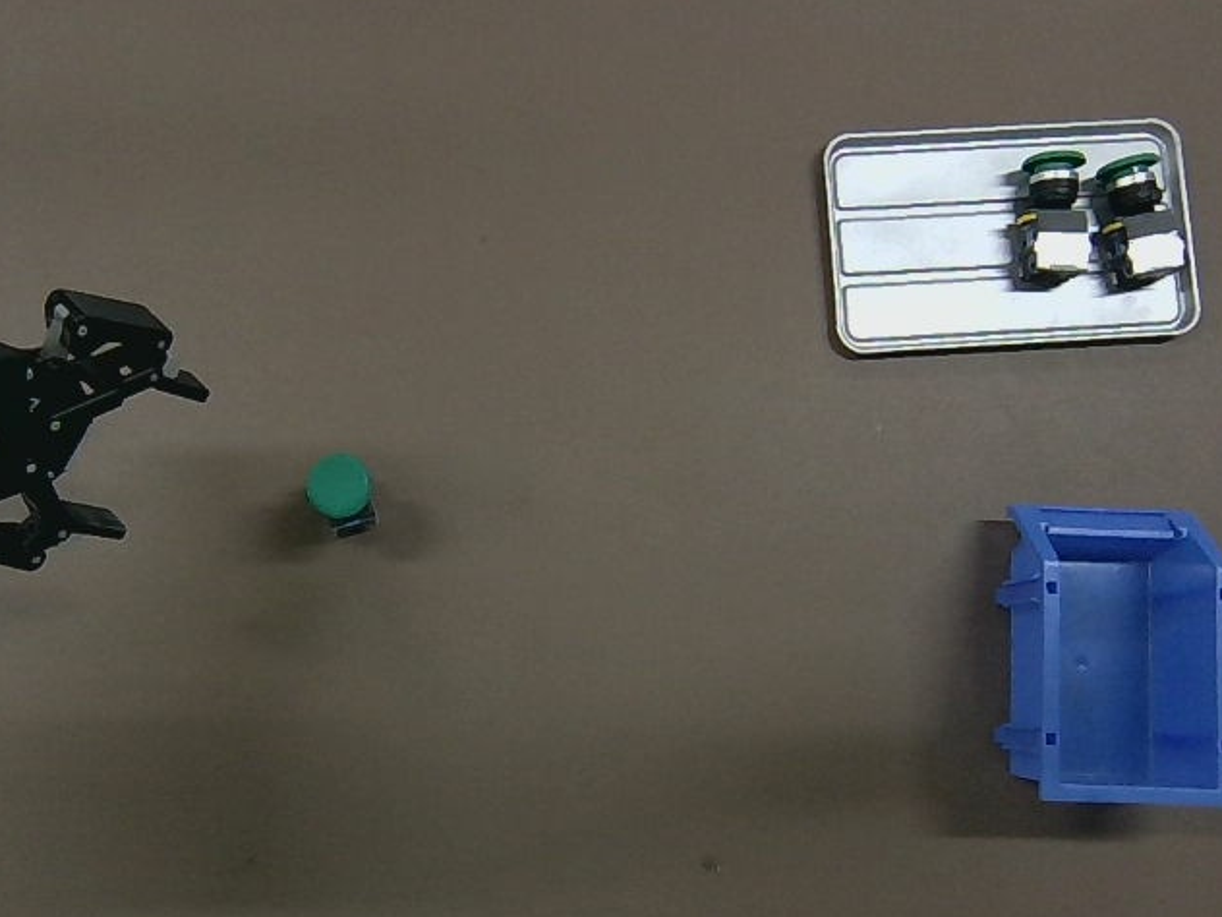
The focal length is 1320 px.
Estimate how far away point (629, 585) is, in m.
0.850
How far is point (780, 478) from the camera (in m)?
0.857
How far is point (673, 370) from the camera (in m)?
0.867
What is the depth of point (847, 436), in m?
0.859
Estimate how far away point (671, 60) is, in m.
0.883
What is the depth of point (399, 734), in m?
0.842
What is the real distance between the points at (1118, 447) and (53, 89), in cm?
73.9
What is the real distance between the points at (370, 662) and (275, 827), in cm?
12.0
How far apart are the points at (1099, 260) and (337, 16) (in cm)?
52.4
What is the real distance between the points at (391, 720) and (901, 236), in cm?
46.2
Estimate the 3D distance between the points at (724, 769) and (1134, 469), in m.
0.329
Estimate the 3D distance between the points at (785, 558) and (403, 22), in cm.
43.6
